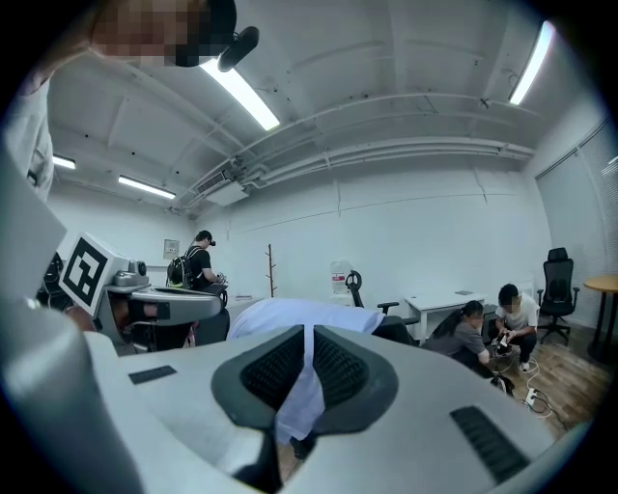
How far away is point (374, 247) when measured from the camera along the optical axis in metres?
1.926

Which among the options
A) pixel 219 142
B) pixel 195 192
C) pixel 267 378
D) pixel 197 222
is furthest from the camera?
pixel 197 222

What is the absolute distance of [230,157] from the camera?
170.7cm

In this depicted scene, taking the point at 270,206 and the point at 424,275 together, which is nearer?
the point at 424,275

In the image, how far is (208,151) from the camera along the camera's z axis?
201.8 cm

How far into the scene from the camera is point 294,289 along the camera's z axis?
7.473 ft

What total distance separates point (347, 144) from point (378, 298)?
8.187 feet

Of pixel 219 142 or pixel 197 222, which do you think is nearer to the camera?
pixel 219 142

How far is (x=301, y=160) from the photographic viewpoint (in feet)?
5.970

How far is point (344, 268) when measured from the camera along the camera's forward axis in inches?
75.67

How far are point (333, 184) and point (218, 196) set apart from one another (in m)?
2.205

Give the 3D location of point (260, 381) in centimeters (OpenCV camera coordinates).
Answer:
(-3.4, 8.9, 7.5)

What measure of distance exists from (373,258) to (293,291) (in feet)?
4.360

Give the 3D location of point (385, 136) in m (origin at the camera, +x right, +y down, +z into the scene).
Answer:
(1.236, -1.865, 1.876)

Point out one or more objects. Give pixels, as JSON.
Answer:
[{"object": "garment", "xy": [290, 314]}]

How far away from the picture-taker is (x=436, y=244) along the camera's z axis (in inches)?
62.70

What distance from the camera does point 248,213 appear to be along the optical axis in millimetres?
2876

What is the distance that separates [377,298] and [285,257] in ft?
5.077
